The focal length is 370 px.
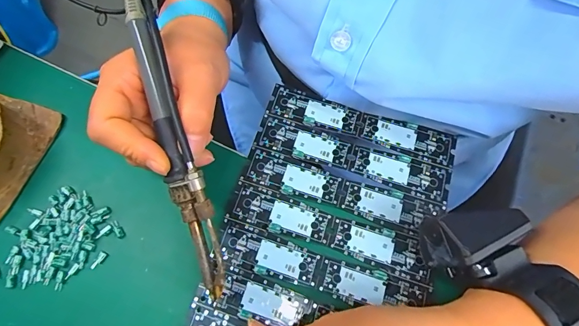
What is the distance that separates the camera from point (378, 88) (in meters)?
0.205

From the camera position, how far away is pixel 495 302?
197 millimetres

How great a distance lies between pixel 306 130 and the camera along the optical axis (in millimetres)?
287

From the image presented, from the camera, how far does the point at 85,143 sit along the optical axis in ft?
0.944

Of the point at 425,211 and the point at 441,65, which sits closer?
the point at 441,65

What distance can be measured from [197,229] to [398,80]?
0.146 m

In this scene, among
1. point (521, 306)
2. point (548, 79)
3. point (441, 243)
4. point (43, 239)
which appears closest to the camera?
point (548, 79)

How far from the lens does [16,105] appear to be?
0.931 feet

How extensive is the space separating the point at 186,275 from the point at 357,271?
117mm

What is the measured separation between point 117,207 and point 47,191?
55mm

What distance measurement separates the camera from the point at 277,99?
0.964ft

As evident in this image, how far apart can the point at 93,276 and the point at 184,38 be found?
0.176m

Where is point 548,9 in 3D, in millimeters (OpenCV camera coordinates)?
(110, -66, 155)

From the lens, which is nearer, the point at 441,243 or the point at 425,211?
the point at 441,243

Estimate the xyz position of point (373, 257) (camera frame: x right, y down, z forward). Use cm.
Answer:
(5.7, 6.4, 25.9)

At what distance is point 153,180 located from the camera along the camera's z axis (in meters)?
0.275

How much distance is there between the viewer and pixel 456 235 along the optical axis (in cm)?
21.1

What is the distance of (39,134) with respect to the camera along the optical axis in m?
0.279

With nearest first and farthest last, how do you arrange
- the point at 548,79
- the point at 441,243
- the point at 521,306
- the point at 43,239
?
1. the point at 548,79
2. the point at 521,306
3. the point at 441,243
4. the point at 43,239

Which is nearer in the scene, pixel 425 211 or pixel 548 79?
pixel 548 79

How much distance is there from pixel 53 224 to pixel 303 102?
0.676 ft

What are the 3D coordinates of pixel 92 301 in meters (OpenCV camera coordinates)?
(-0.135, 0.094, 0.252)

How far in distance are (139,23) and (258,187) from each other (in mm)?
136
